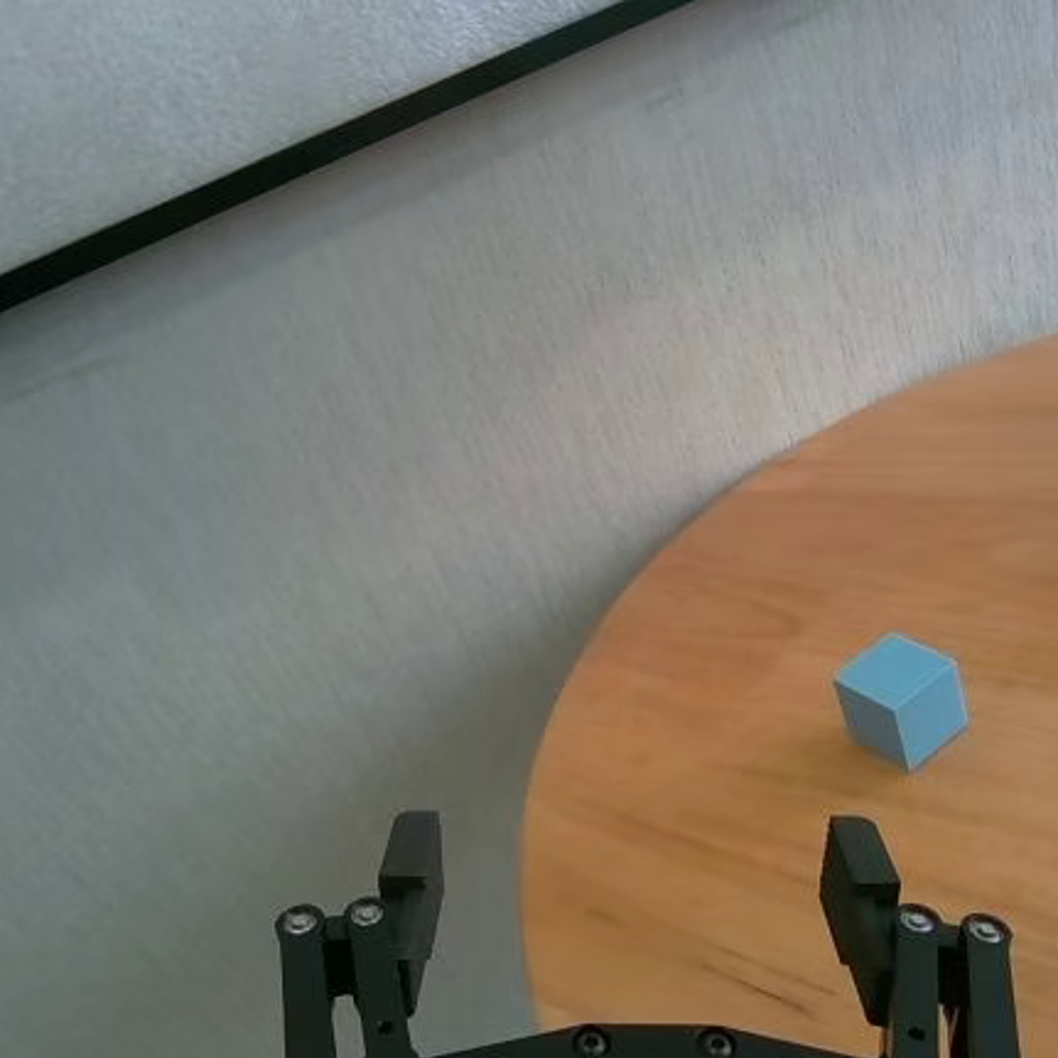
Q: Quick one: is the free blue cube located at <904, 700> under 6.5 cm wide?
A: Yes.
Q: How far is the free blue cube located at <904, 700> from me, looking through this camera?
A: Approximately 32.2 cm.
